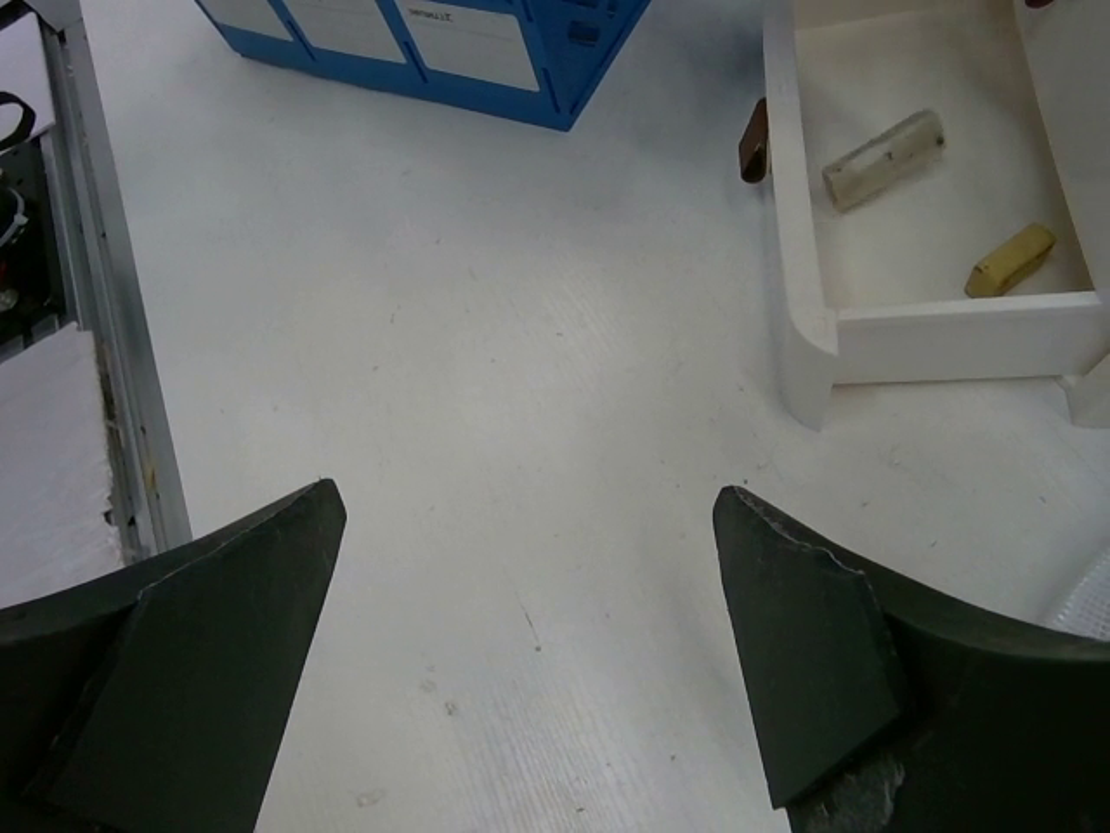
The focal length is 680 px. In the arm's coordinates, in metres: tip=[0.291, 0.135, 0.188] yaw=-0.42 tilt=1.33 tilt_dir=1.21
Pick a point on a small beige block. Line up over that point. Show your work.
Small beige block: at (1024, 252)
Where the gripper would land: (629, 625)
Offset right in the image ≈ 0.184 m
Offset up in the image ≈ 0.149 m
Image right, in the arm's axes = (cos(yaw), sin(yaw)) = (cos(-0.42), sin(-0.42)) = (0.913, -0.408)
Image up, in the arm's axes = (-sin(yaw), cos(yaw)) = (0.408, 0.913)
Move = offset right × image right + offset up × image up = 0.184 × (0.913, -0.408) + 0.149 × (0.408, 0.913) = (0.229, 0.061) m
Goal = tip + move = (0.291, 0.135) + (0.229, 0.061) = (0.520, 0.196) m
Length of the move = √(0.229² + 0.061²) = 0.237 m
Already lined up (within 0.02 m)? 0.237 ≥ 0.02, so no
